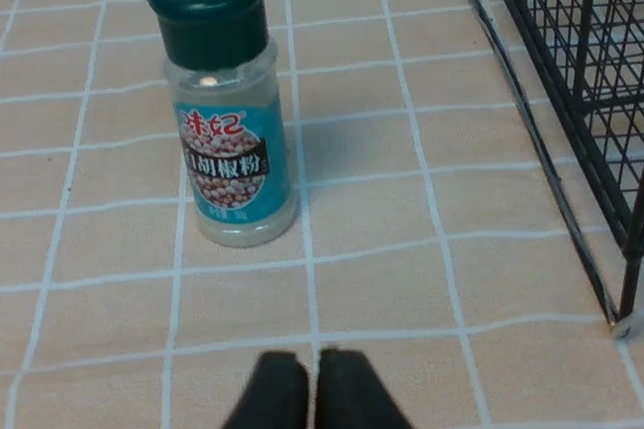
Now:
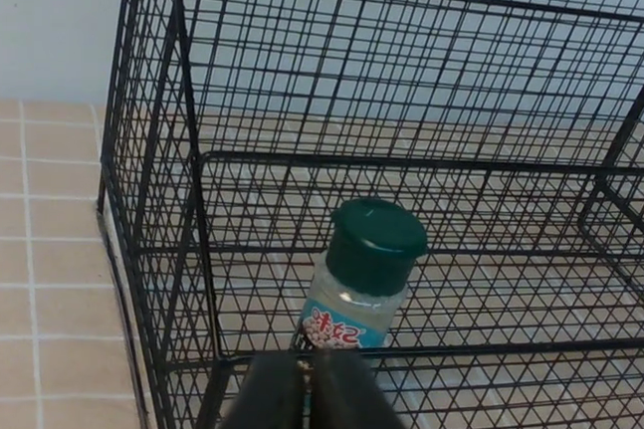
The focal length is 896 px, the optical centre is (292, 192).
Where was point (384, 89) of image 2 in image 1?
out of view
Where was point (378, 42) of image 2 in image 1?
out of view
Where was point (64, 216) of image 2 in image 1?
out of view
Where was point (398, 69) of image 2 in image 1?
out of view
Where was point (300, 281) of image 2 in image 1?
out of view
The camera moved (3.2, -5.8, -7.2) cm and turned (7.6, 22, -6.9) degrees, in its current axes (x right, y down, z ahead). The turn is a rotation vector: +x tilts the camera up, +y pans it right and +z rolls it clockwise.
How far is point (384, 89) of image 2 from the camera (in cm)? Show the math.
In image 1: out of view, so can't triangulate
Depth by eye ≈ 71.3 cm
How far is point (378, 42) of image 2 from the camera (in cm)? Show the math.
In image 1: out of view, so can't triangulate
Depth by eye ≈ 67.3 cm
